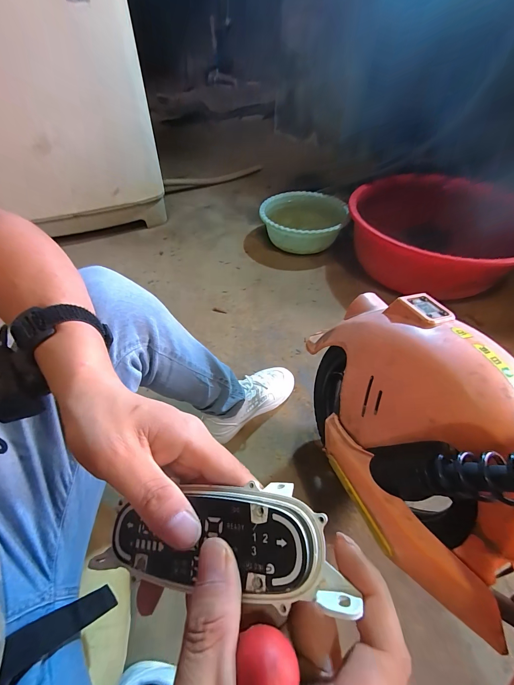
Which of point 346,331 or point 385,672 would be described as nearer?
point 385,672

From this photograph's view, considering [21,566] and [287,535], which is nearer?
[287,535]

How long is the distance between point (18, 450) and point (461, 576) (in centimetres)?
51.3

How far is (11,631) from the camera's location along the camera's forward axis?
0.227 m

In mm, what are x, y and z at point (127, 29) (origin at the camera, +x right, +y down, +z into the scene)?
(-377, -890, 900)

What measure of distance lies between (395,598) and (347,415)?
0.401 metres

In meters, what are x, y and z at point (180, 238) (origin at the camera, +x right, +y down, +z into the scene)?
(-0.388, -0.505, 1.458)

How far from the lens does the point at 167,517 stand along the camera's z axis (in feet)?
0.441

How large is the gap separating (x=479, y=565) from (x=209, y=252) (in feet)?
4.397

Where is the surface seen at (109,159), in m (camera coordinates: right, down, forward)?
(-0.594, -0.719, 1.185)

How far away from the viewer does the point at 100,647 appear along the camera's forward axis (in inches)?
13.86

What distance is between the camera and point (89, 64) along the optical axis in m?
1.019

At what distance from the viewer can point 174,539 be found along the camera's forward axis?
13.1cm

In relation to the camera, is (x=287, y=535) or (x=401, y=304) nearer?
(x=287, y=535)

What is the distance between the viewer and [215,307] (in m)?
1.032

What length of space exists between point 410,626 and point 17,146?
177.2cm

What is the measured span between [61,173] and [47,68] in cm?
29.3

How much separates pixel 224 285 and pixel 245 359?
383mm

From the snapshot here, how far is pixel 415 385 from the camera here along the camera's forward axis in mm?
350

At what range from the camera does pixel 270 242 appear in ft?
4.447

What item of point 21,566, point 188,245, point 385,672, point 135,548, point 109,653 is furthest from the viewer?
point 188,245

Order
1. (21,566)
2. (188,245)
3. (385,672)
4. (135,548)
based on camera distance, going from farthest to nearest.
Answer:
(188,245)
(21,566)
(135,548)
(385,672)

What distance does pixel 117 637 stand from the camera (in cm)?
36.7
